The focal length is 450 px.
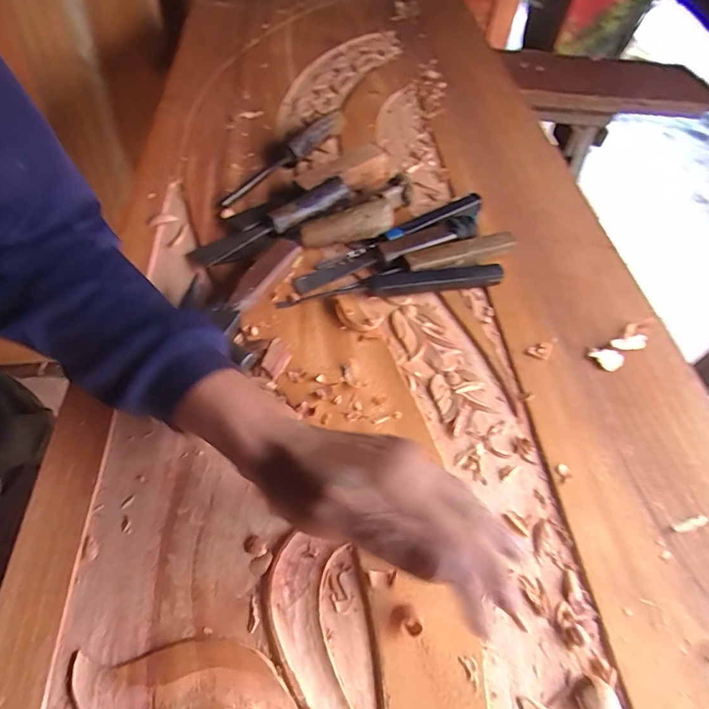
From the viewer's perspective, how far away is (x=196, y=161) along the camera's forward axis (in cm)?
58.2

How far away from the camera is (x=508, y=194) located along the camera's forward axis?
62.2 cm

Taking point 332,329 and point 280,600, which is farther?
point 332,329

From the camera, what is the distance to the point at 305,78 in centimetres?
76.3

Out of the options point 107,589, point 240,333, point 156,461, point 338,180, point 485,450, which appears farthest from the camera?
point 338,180

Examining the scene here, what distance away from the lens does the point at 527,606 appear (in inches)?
12.47

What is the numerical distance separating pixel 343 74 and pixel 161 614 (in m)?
0.798

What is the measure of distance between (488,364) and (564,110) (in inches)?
30.00

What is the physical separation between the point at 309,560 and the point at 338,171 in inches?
16.76

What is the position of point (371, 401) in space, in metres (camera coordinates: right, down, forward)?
(0.015, 0.043, 0.401)

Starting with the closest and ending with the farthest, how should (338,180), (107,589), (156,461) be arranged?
(107,589) < (156,461) < (338,180)

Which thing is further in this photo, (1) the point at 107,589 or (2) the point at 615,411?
(2) the point at 615,411

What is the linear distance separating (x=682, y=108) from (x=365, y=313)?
2.853ft

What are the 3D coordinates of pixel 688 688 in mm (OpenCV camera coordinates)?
(217, 218, 293)

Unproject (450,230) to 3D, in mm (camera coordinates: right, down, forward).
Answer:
(107, -139, 518)

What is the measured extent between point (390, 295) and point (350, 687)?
34.1 centimetres

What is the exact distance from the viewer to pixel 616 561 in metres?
0.339

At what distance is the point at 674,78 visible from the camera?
880 millimetres

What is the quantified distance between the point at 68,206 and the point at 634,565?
48.1 centimetres

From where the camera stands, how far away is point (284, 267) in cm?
45.9

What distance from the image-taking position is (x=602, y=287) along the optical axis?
528mm

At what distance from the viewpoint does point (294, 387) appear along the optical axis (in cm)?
40.2

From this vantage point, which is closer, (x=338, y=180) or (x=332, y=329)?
(x=332, y=329)
